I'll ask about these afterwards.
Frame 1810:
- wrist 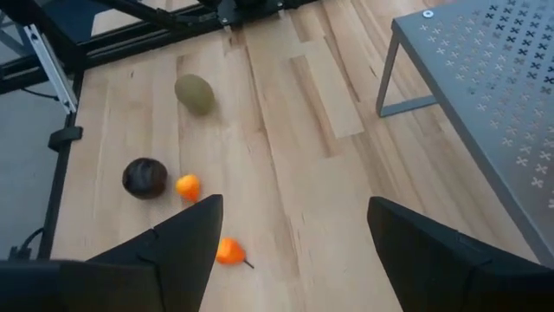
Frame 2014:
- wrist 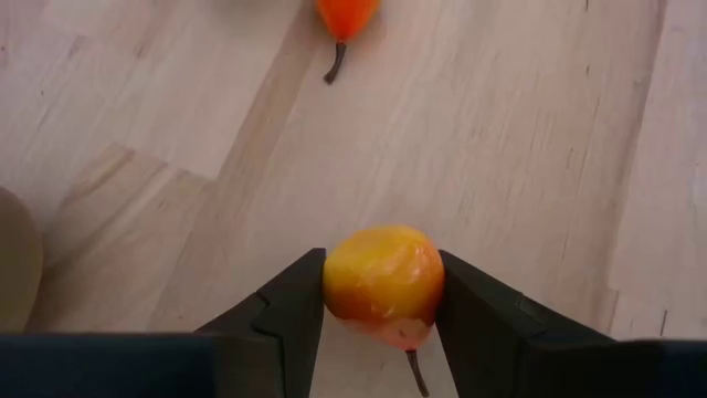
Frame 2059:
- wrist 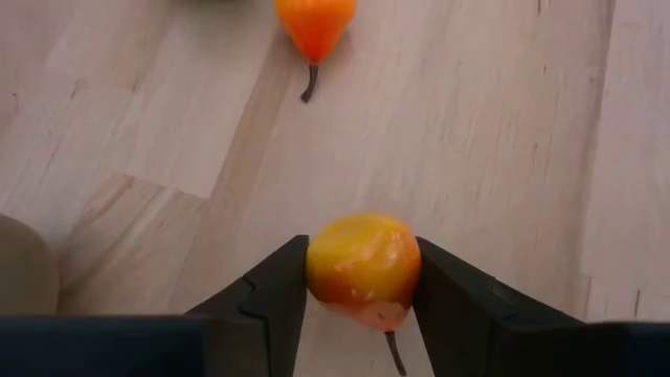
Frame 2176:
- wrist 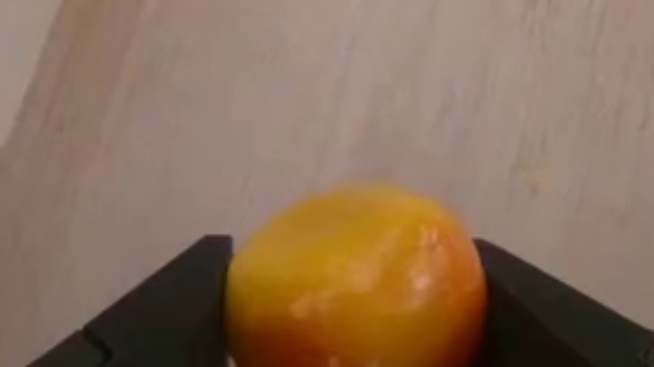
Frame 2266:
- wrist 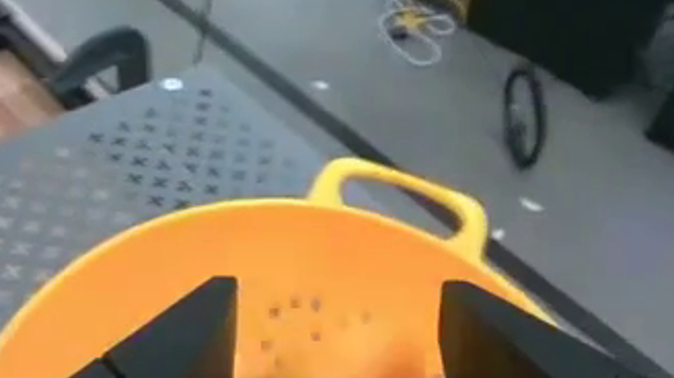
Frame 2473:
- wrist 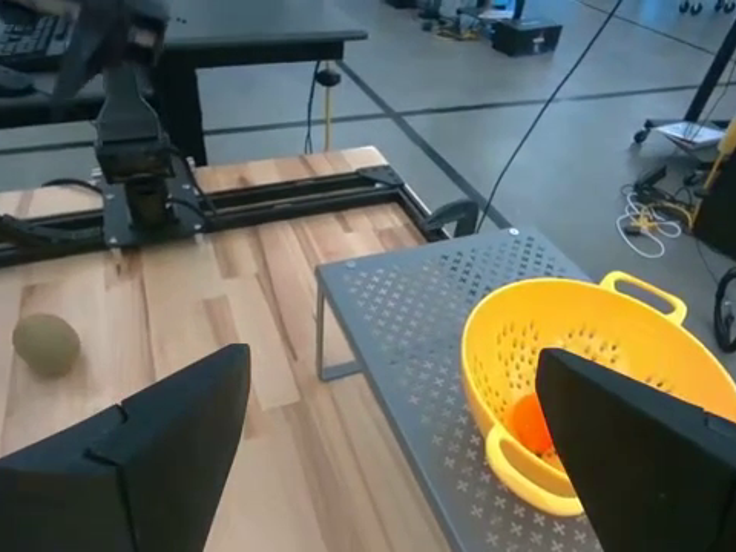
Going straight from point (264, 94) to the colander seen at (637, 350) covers 337.3cm.
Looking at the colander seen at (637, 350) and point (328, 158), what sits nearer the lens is the colander seen at (637, 350).
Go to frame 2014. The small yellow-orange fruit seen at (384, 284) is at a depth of 8.2cm.
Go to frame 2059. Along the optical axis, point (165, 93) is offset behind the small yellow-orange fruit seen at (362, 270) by 6.0cm.
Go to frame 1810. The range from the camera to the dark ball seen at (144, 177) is 36.8cm.
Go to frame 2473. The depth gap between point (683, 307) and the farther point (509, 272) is 13.2cm.
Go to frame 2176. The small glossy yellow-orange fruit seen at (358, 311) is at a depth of 8.3cm.
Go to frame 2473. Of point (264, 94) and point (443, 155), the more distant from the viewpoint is point (264, 94).
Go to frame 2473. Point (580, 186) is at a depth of 270.4cm.
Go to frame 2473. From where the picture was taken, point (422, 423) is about 32.4cm away.
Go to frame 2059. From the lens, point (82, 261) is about 12.6cm away.
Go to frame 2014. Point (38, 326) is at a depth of 11.4cm.
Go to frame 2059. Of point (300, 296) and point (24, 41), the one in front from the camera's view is point (300, 296).
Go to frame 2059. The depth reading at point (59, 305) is 12.2cm.
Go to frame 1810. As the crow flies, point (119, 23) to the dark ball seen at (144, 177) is 44.5cm.
